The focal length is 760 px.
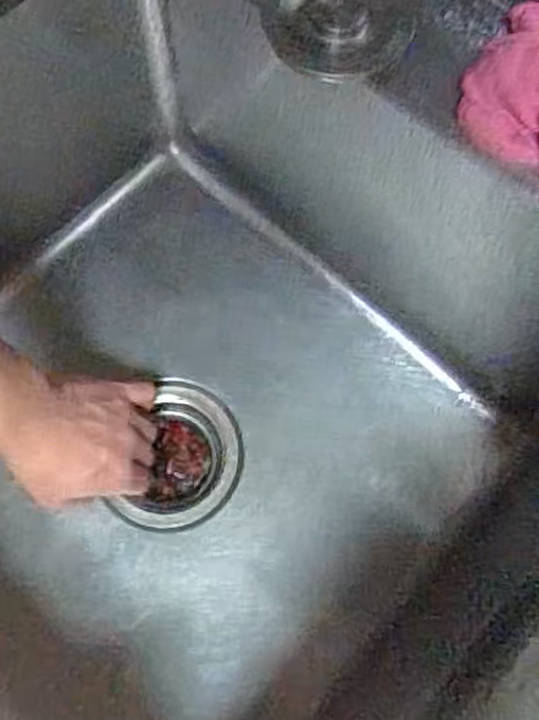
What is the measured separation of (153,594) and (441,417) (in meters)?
0.25

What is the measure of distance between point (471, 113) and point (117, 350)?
0.34 m

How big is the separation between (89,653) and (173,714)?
0.07 metres

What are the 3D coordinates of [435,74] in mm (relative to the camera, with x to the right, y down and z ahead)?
(99, -170, 443)

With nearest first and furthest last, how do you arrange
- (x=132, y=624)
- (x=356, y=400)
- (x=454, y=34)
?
(x=454, y=34)
(x=132, y=624)
(x=356, y=400)

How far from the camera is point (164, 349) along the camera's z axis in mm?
616

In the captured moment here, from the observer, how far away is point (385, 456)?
587 millimetres

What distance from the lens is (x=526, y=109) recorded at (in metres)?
0.37

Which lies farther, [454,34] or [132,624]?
[132,624]

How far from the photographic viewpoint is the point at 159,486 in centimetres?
61.0

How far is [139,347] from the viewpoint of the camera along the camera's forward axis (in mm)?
615

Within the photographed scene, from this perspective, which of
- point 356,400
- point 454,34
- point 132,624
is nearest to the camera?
point 454,34

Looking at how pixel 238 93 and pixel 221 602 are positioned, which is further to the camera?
pixel 238 93

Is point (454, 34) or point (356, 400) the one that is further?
point (356, 400)

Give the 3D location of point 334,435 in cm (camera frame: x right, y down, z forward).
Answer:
(4.9, 5.7, 59.2)

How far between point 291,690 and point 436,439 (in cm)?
20.4

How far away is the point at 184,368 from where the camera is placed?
0.61 meters

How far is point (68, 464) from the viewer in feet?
1.61

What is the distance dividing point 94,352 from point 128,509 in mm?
128

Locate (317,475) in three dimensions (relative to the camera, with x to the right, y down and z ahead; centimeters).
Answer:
(3.5, 8.6, 58.3)

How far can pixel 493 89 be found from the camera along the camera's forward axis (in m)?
0.38

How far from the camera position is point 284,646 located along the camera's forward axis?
1.767 ft

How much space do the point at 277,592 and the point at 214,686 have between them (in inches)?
2.92
